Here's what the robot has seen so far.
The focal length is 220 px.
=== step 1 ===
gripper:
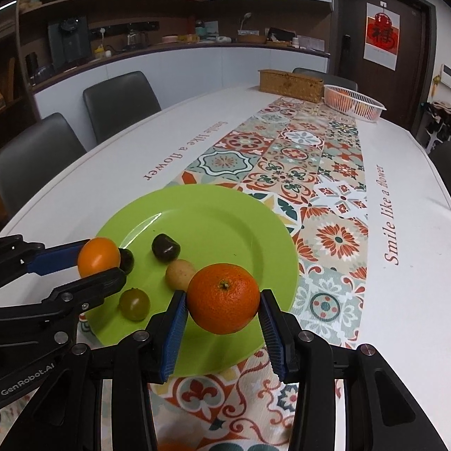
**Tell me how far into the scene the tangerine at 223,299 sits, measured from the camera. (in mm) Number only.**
102

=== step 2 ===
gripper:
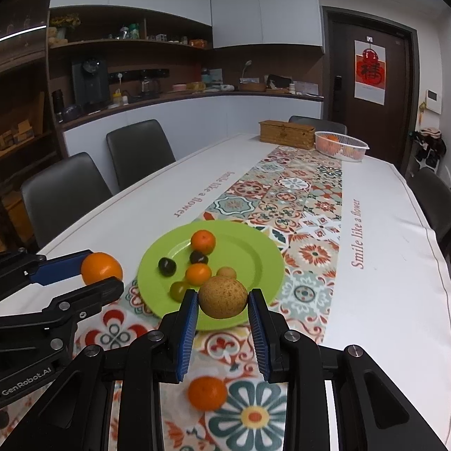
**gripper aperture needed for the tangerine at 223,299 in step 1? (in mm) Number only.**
38

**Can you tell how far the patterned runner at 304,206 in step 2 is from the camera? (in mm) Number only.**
475

